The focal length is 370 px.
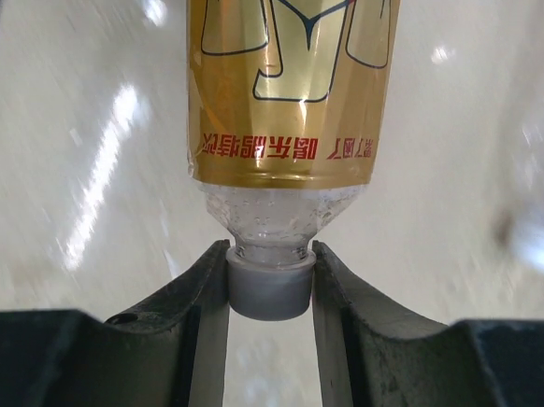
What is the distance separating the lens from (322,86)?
93 millimetres

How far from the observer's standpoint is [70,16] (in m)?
0.174

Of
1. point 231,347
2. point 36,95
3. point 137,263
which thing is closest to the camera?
point 36,95

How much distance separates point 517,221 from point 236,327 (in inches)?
7.46

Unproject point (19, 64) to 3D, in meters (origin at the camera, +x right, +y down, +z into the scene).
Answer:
(-0.121, -0.066, 0.175)

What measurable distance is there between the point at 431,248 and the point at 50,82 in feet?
0.767

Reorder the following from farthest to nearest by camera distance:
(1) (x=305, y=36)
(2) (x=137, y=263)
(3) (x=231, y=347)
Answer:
(3) (x=231, y=347)
(2) (x=137, y=263)
(1) (x=305, y=36)

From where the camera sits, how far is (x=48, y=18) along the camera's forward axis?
0.173 metres

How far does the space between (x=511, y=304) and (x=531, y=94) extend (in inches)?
5.56

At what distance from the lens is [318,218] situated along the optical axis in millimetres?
113

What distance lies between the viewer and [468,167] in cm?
22.3

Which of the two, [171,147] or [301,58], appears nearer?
[301,58]

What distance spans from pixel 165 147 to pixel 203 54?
104mm

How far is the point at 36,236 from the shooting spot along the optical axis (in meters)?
0.195

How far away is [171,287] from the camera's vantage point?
9.5cm

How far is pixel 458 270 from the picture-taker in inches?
9.42

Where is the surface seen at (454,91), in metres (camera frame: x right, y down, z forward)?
(0.106, -0.065, 0.211)

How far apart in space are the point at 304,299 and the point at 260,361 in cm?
13.2

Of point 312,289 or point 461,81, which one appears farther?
point 461,81

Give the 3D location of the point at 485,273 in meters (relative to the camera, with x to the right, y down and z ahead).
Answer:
(0.143, 0.047, 0.243)

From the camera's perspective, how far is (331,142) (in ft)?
0.321

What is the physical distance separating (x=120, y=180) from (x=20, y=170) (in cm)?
4.9

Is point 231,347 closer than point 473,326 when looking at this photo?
No
